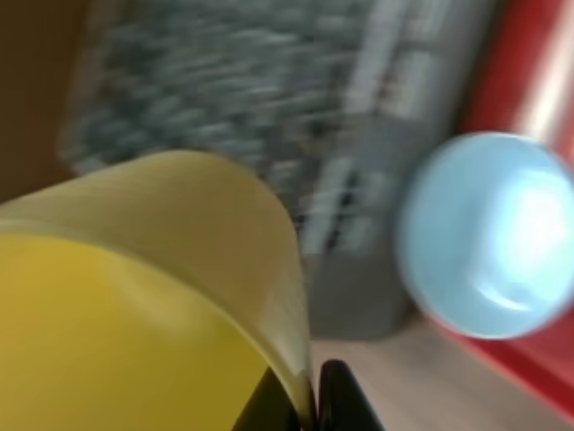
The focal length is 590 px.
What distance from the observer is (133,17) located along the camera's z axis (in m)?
0.71

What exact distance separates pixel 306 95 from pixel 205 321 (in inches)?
14.96

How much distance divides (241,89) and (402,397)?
1.075 feet

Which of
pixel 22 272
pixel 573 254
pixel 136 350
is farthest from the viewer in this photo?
pixel 573 254

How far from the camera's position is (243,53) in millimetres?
587

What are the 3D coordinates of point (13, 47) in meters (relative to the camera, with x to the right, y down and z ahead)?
(-0.369, -0.227, 0.788)

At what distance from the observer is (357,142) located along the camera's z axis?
36.1cm

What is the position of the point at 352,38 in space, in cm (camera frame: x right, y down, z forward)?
(5.3, -14.2, 46.3)

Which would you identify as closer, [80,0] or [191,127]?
[191,127]

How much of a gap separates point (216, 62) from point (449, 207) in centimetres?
34.1

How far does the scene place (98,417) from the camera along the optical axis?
0.14m

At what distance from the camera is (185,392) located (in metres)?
0.14

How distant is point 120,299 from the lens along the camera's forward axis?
15.5 centimetres

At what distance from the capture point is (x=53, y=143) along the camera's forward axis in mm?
861

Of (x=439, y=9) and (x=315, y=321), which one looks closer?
(x=439, y=9)

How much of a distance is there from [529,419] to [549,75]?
0.21 m

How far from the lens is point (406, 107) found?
37.5 cm

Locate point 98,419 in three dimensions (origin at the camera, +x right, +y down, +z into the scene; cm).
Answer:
(-4.2, 4.5, 13.5)

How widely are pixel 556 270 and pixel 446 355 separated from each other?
101 mm

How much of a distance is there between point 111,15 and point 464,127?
19.33 inches

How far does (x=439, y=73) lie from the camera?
376 millimetres

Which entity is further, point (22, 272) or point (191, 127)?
point (191, 127)

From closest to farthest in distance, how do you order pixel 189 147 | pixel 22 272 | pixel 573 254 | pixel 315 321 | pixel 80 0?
pixel 22 272 < pixel 573 254 < pixel 315 321 < pixel 189 147 < pixel 80 0
